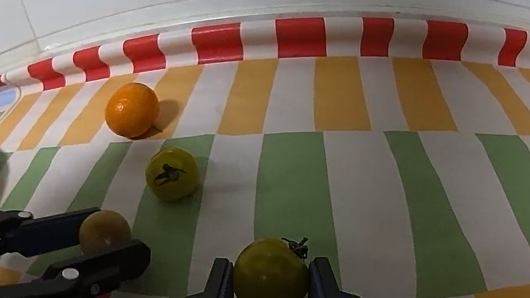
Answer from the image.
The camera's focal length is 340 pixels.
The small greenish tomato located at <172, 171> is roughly 28mm across.
